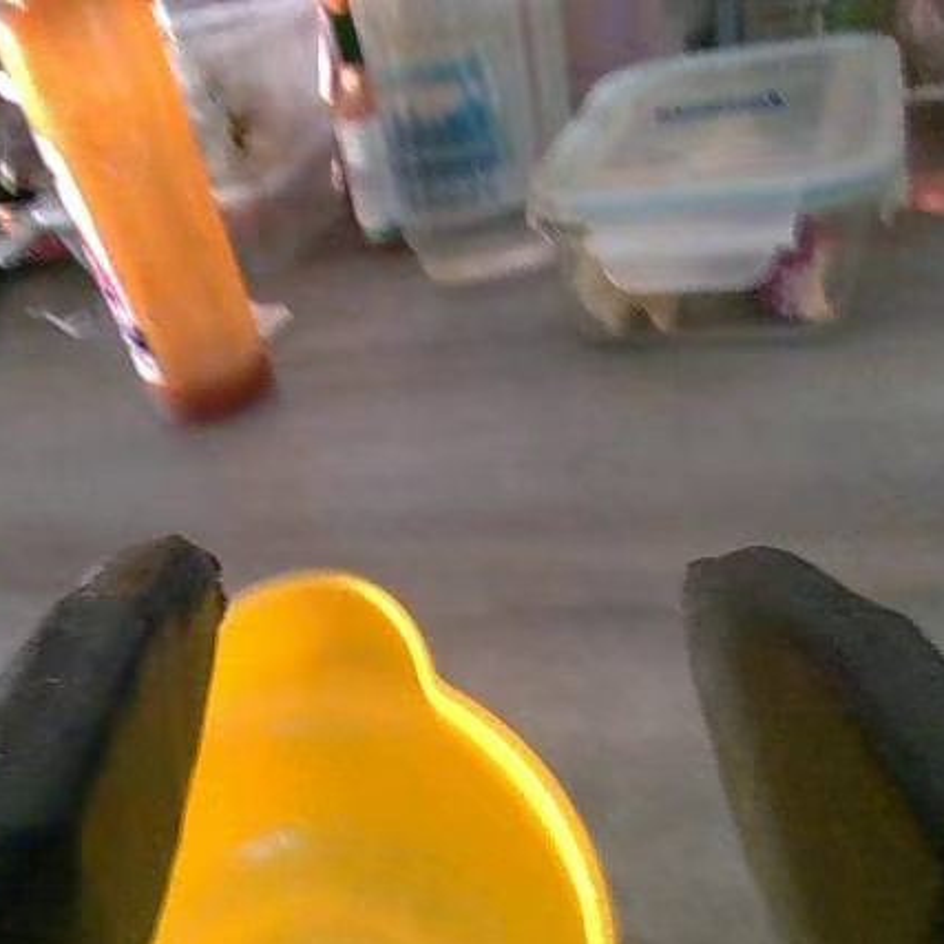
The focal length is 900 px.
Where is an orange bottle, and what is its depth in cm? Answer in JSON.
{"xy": [87, 60], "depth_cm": 26.7}
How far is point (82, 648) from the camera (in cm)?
7.1
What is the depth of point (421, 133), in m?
0.38
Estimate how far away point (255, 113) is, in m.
0.40
